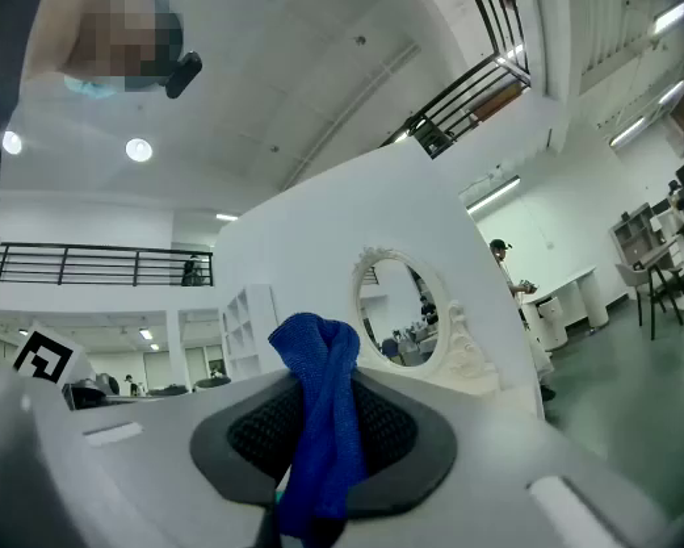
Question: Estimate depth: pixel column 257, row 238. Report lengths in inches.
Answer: 81.3 inches

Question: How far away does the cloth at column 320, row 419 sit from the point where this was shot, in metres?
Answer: 0.081 metres

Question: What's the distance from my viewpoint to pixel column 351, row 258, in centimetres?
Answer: 116.7 centimetres

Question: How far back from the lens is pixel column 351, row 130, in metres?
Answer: 4.110 metres

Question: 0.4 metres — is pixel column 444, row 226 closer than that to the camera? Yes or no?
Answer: no

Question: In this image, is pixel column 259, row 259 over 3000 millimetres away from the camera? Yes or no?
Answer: no

